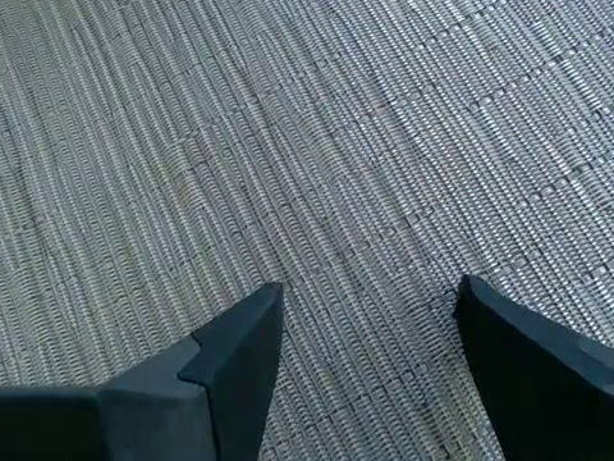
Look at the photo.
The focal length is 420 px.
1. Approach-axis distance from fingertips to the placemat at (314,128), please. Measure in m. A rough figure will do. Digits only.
0.04
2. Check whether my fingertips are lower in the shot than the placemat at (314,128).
yes
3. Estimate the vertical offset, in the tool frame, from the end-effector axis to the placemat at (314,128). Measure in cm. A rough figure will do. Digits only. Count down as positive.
-4
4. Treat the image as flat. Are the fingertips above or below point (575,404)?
above
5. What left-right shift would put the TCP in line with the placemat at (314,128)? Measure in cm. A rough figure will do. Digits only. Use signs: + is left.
2
